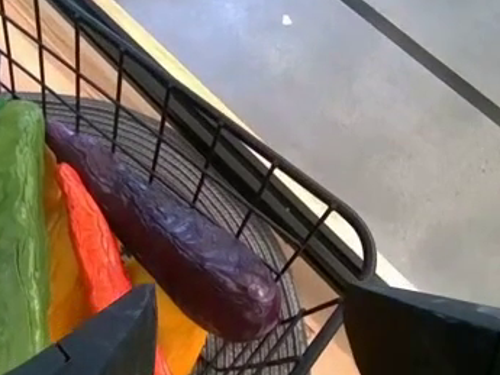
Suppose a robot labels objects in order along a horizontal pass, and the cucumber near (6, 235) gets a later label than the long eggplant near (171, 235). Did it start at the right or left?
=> right
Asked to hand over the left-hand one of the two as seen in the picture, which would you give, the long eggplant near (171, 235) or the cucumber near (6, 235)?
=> the cucumber
